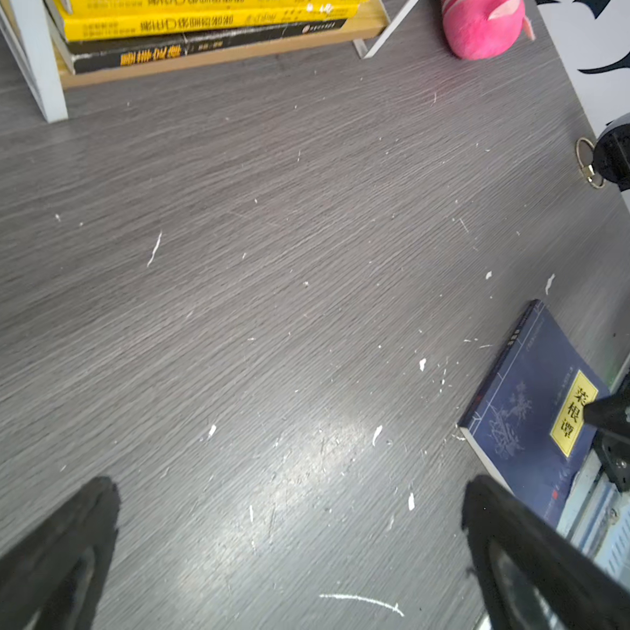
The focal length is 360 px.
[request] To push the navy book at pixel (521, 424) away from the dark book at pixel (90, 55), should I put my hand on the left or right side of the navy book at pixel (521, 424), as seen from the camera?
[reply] left
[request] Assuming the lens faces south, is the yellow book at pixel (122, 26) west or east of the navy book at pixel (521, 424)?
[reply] east
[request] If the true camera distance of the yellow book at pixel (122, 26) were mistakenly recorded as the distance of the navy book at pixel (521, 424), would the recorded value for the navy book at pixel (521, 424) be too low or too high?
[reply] too low
